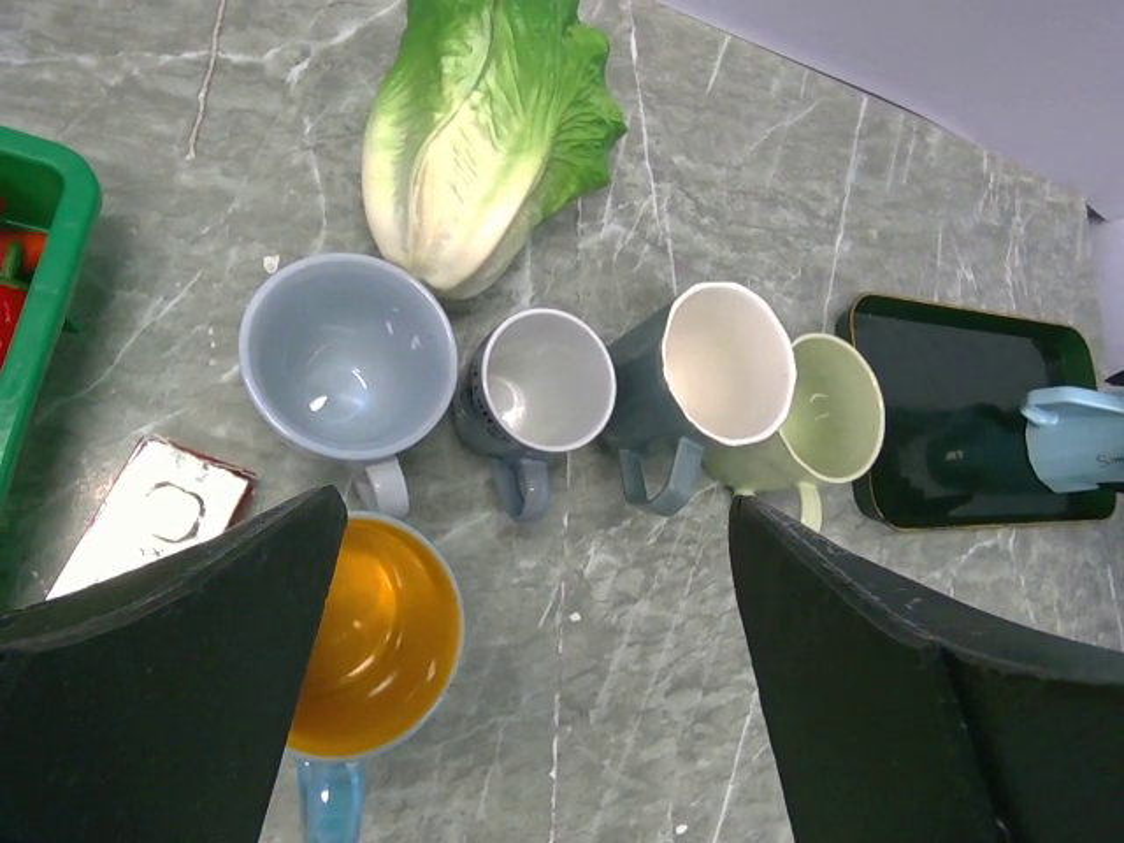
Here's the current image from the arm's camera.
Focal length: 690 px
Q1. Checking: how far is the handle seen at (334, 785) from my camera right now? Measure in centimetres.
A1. 24.1 cm

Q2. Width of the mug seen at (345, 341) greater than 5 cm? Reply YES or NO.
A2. YES

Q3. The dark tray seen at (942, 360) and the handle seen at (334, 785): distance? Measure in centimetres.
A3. 55.8 cm

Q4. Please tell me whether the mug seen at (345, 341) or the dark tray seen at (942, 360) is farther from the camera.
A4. the dark tray

